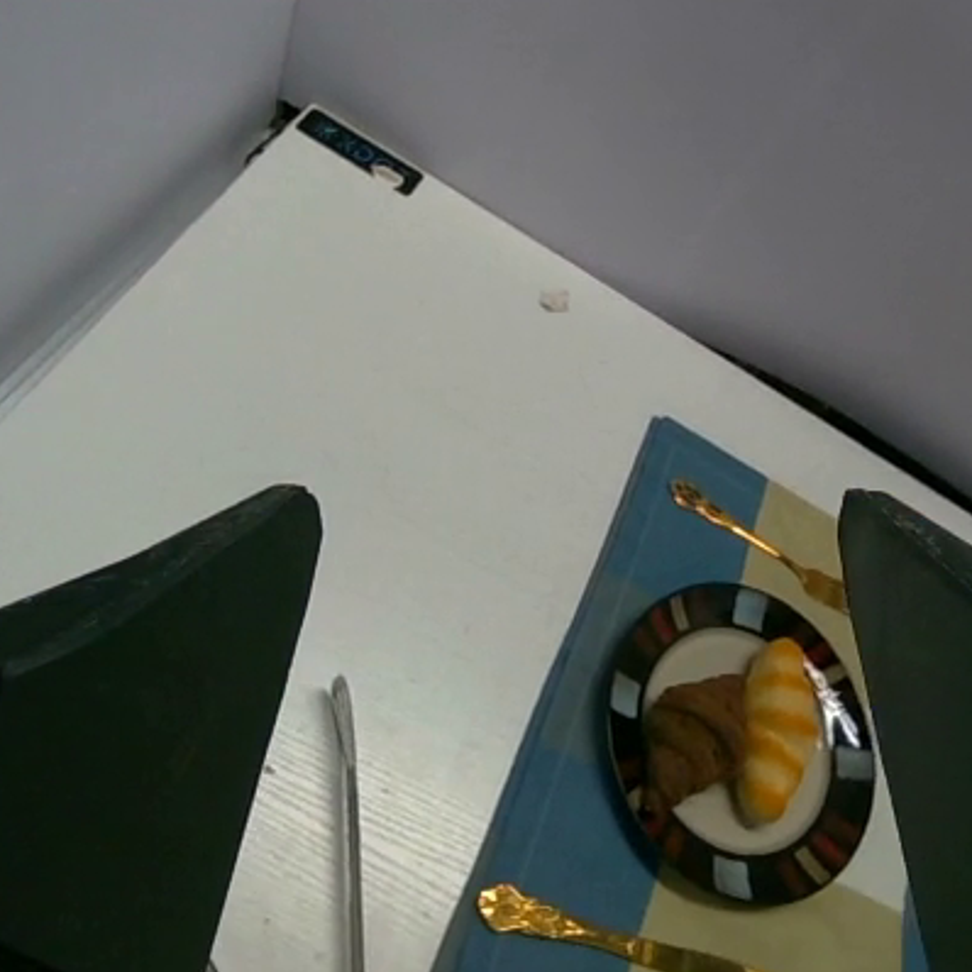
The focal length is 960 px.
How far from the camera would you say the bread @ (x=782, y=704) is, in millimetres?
About 682 millimetres.
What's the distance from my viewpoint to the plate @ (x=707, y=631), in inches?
I'd estimate 28.3 inches.
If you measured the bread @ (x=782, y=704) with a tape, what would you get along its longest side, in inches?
close to 5.0 inches
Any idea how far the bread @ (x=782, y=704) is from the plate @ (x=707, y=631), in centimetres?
I get 7.6 centimetres.
